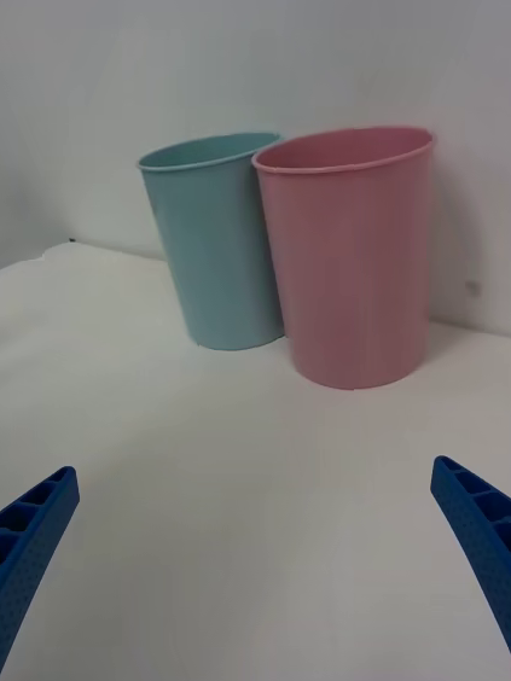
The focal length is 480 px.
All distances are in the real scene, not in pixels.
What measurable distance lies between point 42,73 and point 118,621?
34.52 inches

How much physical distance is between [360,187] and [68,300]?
57.1 centimetres

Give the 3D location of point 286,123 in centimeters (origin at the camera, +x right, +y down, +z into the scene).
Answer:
(3.7, -25.7, 56.2)

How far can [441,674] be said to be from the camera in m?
0.26

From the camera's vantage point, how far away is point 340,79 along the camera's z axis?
0.49 metres

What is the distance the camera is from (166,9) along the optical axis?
23.14 inches

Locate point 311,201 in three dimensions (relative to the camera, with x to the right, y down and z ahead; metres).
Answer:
(0.045, -0.112, 0.382)

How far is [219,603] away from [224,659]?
3.6cm

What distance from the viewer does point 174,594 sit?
1.061 feet

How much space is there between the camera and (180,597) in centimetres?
32.1

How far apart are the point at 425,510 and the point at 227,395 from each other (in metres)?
0.23

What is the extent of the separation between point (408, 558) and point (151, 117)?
2.188ft

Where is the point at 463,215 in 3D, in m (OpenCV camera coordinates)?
(0.212, -0.128, 0.484)

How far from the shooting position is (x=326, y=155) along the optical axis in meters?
0.50

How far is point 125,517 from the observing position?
38.6 cm

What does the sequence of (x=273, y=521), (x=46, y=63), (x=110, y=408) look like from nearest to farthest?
(x=273, y=521), (x=110, y=408), (x=46, y=63)

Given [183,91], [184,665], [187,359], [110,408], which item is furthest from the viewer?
[183,91]

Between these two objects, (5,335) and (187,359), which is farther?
(5,335)

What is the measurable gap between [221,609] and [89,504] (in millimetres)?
157

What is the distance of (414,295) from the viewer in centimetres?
44.3

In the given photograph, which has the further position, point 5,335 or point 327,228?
point 5,335

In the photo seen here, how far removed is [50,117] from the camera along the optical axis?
87.6cm

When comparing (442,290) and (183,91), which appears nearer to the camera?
(442,290)
